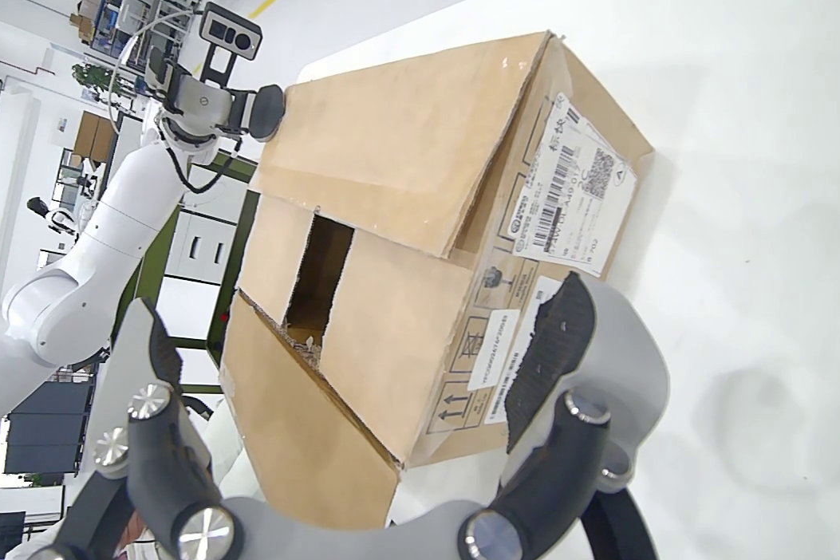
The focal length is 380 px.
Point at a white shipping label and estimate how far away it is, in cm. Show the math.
Pixel: (578, 188)
Endpoints: (552, 260), (598, 134)
Size in the image = √((598 − 552)² + (260 − 134)²) = 134 px
Actual size ≈ 7.8 cm
Depth = focal length × actual size ÷ size in the image = 380 × 7.8 ÷ 134 = 22.1 cm
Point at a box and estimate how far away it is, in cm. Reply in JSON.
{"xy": [432, 197], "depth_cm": 20.4}
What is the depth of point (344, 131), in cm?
29.4
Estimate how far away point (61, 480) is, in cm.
423.1
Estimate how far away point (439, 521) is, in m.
0.060
